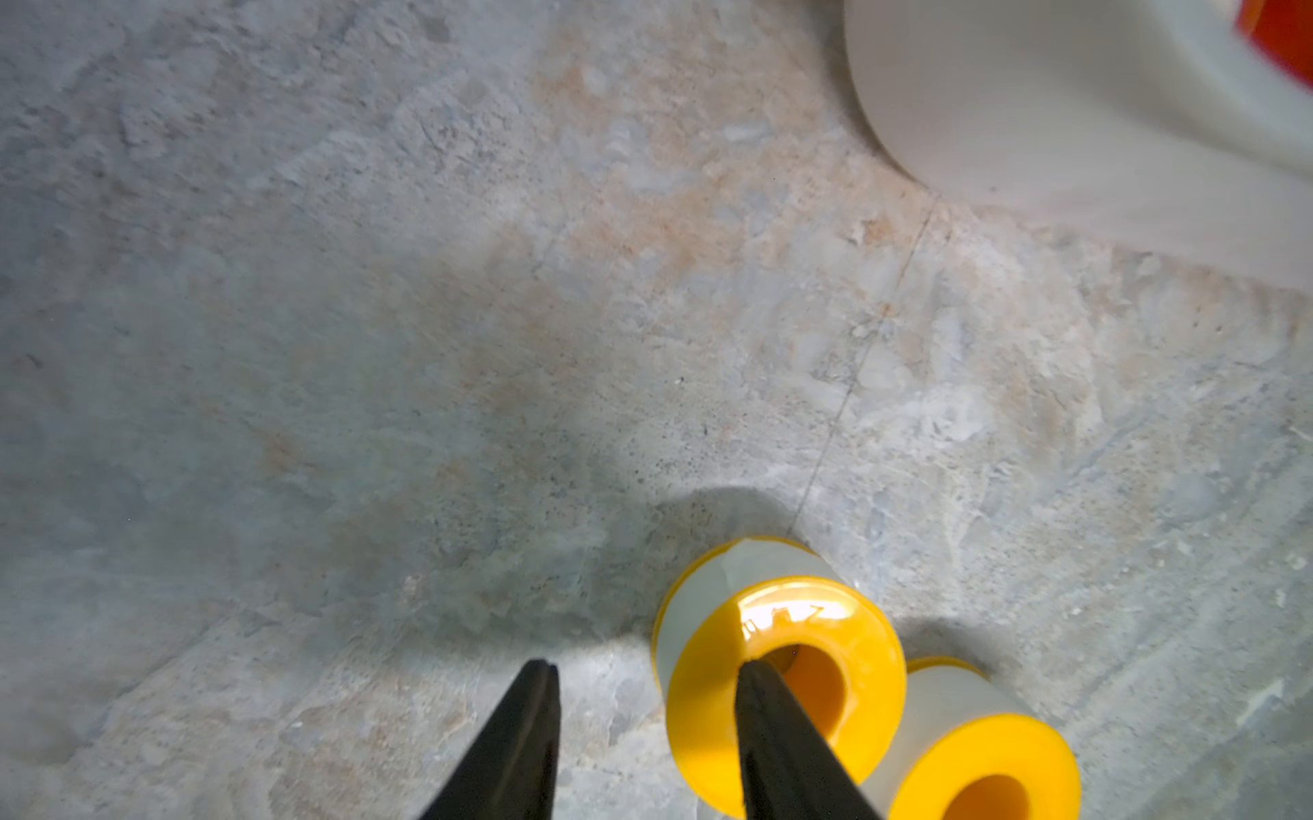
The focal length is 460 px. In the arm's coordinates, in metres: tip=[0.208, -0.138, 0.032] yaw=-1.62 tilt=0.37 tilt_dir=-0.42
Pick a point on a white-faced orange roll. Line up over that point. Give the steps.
White-faced orange roll: at (759, 599)
Spot straight below the gripper: (641, 642)
Gap right in the image ~ 0.022 m
Gap up in the image ~ 0.015 m
Image right, in the arm's axes = (cos(yaw), sin(yaw)) = (cos(-1.62), sin(-1.62)) = (-0.049, -0.999)
Image up, in the arm's axes = (-sin(yaw), cos(yaw)) = (0.999, -0.049)
Move = gap right * image right + gap up * image up = 0.022 * (-0.049, -0.999) + 0.015 * (0.999, -0.049) = (0.014, -0.023) m
Target = tip + move = (0.208, -0.138) + (0.014, -0.023) = (0.222, -0.161) m
Distance to move = sqrt(0.014**2 + (-0.023)**2) = 0.027 m
Already lined up (within 0.02 m)? 0.027 >= 0.02, so no
